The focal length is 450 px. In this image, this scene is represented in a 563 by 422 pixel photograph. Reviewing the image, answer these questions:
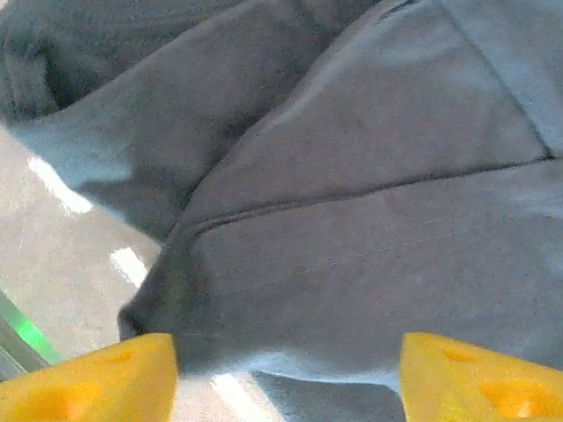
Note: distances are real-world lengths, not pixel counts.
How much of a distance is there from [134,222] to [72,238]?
2.8 cm

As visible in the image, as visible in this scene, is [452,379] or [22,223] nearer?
[452,379]

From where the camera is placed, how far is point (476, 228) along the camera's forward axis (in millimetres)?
163

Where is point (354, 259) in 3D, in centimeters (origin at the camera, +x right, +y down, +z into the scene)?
(2.5, 1.6, 15.4)

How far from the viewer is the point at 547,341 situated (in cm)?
17.2

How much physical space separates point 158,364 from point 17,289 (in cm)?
10.0

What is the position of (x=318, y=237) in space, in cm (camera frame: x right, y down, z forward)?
(1.3, 0.9, 15.1)

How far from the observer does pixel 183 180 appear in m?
0.144

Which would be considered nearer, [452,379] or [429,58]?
[452,379]

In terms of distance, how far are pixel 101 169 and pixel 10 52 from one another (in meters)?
0.041

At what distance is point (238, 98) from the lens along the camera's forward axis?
0.149 meters

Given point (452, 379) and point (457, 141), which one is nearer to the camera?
point (452, 379)

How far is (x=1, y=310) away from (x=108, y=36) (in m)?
0.103

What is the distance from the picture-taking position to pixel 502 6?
6.04 inches

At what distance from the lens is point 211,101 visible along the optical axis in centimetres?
14.6

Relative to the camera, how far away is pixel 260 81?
151 millimetres

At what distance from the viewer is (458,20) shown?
0.152 meters
